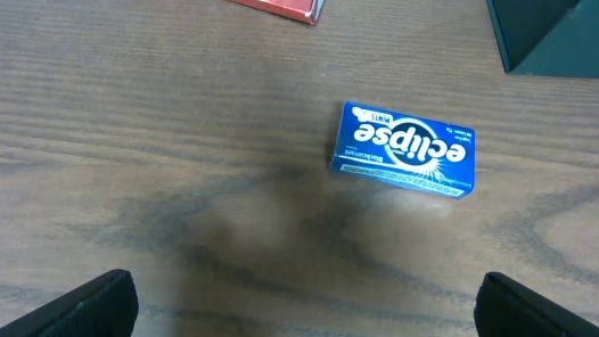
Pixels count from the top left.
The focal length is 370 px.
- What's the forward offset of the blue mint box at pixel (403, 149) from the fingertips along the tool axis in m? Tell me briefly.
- 0.110 metres or so.
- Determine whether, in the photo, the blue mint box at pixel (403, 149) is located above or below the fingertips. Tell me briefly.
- In the photo, the blue mint box at pixel (403, 149) is above the fingertips.
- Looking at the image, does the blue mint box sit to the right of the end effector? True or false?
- true
